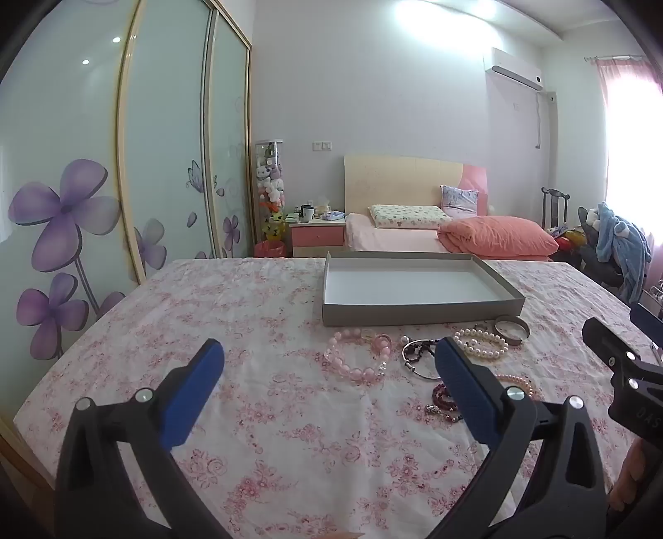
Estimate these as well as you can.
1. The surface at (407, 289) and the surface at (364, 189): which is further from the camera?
surface at (364, 189)
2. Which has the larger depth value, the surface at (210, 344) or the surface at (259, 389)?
surface at (259, 389)
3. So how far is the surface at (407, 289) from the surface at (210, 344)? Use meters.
0.383
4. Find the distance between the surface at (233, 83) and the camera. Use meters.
1.542
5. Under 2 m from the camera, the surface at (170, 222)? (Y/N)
Y
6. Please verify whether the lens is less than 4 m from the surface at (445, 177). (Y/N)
Y
